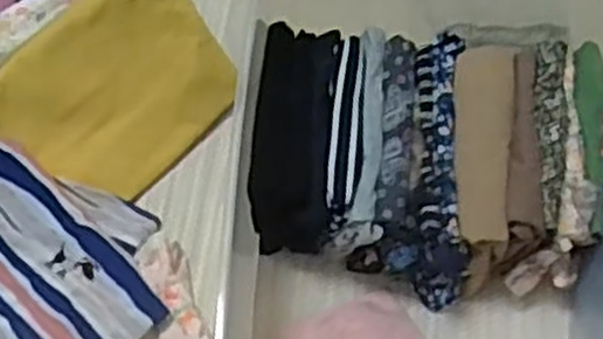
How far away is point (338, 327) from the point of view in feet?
2.902

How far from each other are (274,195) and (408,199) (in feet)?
0.409

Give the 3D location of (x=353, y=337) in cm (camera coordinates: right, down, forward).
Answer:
(5.1, 16.3, 87.6)

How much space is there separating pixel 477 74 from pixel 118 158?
0.371 metres

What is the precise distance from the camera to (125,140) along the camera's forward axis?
0.942 meters

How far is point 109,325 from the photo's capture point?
839 millimetres

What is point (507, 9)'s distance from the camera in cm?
105.5

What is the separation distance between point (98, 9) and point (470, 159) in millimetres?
397

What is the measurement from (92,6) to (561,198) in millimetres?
493

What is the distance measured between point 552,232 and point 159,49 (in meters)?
0.433

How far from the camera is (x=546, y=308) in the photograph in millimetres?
911

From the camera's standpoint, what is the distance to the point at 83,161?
924 mm

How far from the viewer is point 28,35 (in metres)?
0.916

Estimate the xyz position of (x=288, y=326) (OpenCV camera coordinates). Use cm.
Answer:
(-1.3, 15.5, 88.6)

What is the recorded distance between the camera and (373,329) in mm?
889

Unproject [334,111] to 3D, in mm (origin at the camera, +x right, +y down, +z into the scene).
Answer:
(32, -54, 868)

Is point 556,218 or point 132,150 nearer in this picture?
point 556,218

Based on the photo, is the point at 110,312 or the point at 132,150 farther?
the point at 132,150

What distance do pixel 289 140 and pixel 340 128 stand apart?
5.2 centimetres

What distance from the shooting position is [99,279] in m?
0.864
